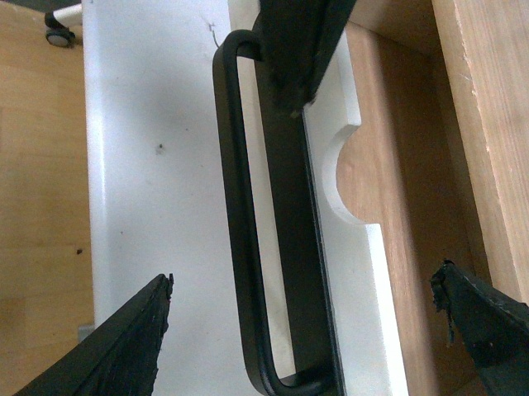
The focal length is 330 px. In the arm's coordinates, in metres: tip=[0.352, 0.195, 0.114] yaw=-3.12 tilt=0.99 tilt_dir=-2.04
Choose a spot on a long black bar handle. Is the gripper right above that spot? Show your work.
Long black bar handle: pixel (238, 223)
Where the gripper would land: (122, 290)
Gap right in the image ≈ 0.004 m
Gap up in the image ≈ 0.024 m
Image right, in the arm's axes = (cos(yaw), sin(yaw)) = (cos(-3.12), sin(-3.12)) = (-1.000, -0.022)
Image up, in the arm's axes = (-sin(yaw), cos(yaw)) = (0.022, -1.000)
Move = gap right * image right + gap up * image up = 0.004 * (-1.000, -0.022) + 0.024 * (0.022, -1.000) = (-0.003, -0.024) m
Target = tip + move = (0.352, 0.195) + (-0.003, -0.024) = (0.349, 0.171) m
Length of the move = sqrt((-0.003)^2 + (-0.024)^2) = 0.024 m
Lined up (within 0.02 m)? 0.024 >= 0.02, so no
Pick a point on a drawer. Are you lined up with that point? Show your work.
Drawer: pixel (166, 165)
Where the gripper would land: (122, 290)
Gap right in the image ≈ 0.022 m
Gap up in the image ≈ 0.110 m
Image right, in the arm's axes = (cos(yaw), sin(yaw)) = (cos(-3.12), sin(-3.12)) = (-1.000, -0.022)
Image up, in the arm's axes = (-sin(yaw), cos(yaw)) = (0.022, -1.000)
Move = gap right * image right + gap up * image up = 0.022 * (-1.000, -0.022) + 0.110 * (0.022, -1.000) = (-0.020, -0.110) m
Target = tip + move = (0.352, 0.195) + (-0.020, -0.110) = (0.332, 0.085) m
Length of the move = sqrt((-0.020)^2 + (-0.110)^2) = 0.112 m
Lined up (within 0.02 m)? 0.112 >= 0.02, so no
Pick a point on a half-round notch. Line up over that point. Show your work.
Half-round notch: pixel (347, 176)
Where the gripper would land: (122, 290)
Gap right in the image ≈ 0.103 m
Gap up in the image ≈ 0.077 m
Image right, in the arm's axes = (cos(yaw), sin(yaw)) = (cos(-3.12), sin(-3.12)) = (-1.000, -0.022)
Image up, in the arm's axes = (-sin(yaw), cos(yaw)) = (0.022, -1.000)
Move = gap right * image right + gap up * image up = 0.103 * (-1.000, -0.022) + 0.077 * (0.022, -1.000) = (-0.101, -0.079) m
Target = tip + move = (0.352, 0.195) + (-0.101, -0.079) = (0.251, 0.116) m
Length of the move = sqrt((-0.101)^2 + (-0.079)^2) = 0.128 m
Lined up already (within 0.02 m)? 0.128 >= 0.02, so no
